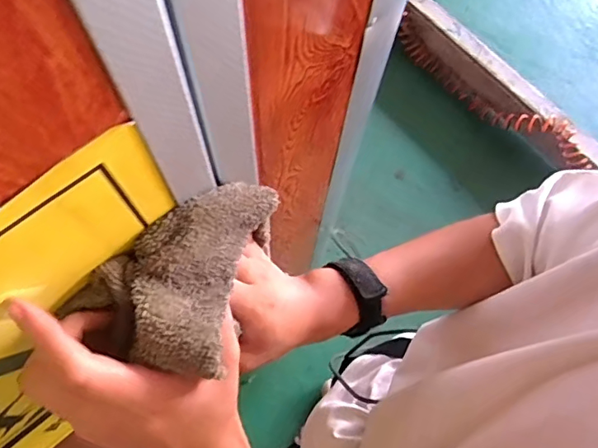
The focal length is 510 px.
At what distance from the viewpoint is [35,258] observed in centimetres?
22.0

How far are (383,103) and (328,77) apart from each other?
4.311ft

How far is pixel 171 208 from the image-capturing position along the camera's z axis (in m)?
0.271

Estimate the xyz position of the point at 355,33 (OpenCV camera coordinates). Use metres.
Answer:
(0.030, -0.101, 0.270)

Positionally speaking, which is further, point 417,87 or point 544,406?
point 417,87

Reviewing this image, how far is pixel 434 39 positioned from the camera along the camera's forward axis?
1666 mm

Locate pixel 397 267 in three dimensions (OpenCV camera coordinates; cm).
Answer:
(8.1, 3.6, 42.1)

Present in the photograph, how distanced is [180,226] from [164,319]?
0.160 ft

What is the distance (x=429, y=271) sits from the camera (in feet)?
1.372

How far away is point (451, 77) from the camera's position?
165.9 centimetres

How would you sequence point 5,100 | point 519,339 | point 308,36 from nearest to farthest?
point 5,100, point 308,36, point 519,339

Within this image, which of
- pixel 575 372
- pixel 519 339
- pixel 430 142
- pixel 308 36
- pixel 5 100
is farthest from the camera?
pixel 430 142

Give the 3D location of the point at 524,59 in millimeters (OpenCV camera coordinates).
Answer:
(739, -540, 1682)

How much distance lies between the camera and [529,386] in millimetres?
299

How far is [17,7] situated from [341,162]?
1.464 metres

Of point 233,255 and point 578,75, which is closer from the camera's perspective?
point 233,255

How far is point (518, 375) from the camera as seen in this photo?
0.310m

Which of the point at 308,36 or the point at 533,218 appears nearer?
the point at 308,36

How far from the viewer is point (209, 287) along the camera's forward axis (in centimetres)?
28.2

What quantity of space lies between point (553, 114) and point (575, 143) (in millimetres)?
103

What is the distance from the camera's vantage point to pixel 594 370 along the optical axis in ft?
0.870

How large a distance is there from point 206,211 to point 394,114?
1.363 metres

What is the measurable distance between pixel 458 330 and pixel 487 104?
54.04 inches
